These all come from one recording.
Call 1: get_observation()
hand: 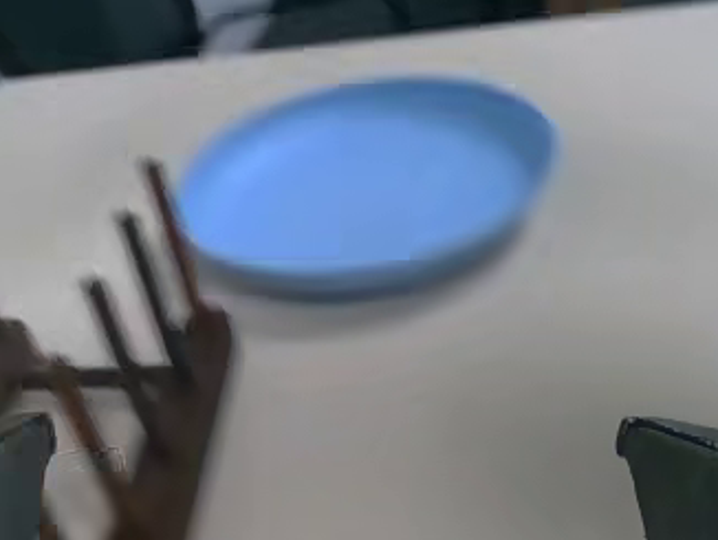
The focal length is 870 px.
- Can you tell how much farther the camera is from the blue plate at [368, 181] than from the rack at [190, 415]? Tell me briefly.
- 0.149 m farther.
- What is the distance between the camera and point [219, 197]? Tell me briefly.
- 0.464 m or so.
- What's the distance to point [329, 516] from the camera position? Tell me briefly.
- 0.281 m.
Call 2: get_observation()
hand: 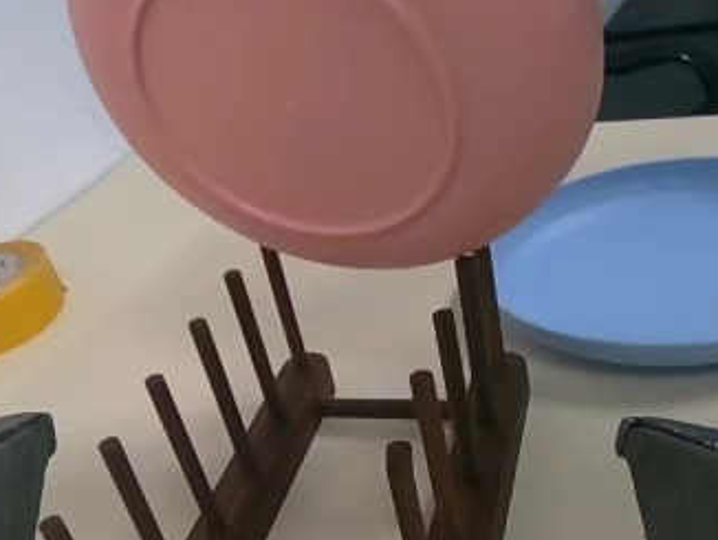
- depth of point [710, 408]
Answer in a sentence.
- It's 0.363 m away.
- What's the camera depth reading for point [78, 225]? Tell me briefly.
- 0.708 m.
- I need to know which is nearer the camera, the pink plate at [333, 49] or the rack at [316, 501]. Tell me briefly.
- the pink plate
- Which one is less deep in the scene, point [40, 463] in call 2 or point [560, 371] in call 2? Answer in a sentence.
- Point [40, 463] in call 2 is nearer the lens.
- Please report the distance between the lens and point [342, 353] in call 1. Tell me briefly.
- Approximately 0.350 m.
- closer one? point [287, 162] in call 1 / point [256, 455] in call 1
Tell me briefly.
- Point [256, 455] in call 1, it seems.
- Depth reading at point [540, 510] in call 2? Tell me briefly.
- Approximately 0.332 m.
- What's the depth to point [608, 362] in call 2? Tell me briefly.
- Around 0.403 m.
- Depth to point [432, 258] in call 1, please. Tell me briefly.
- Roughly 0.364 m.
